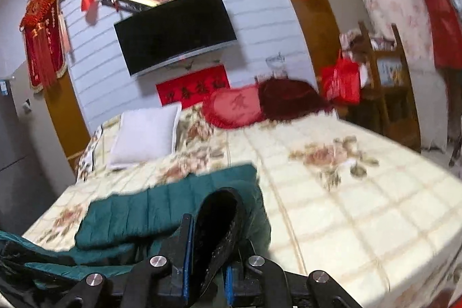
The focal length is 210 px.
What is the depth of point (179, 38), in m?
1.124
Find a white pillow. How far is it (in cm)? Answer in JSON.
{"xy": [148, 132], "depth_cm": 110.9}
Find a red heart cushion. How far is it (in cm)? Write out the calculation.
Position in the image: (227, 109)
Edge pixels: (203, 113), (259, 102)
Apparent span = √((259 - 203)² + (113 - 102)²) = 57 px
True span ≈ 36.5 cm
Depth = focal length · true span / apparent span = 210 · 36.5 / 57 = 134.5 cm
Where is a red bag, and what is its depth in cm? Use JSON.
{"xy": [340, 79], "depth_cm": 99.9}
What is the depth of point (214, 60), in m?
1.280
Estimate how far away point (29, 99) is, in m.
1.360
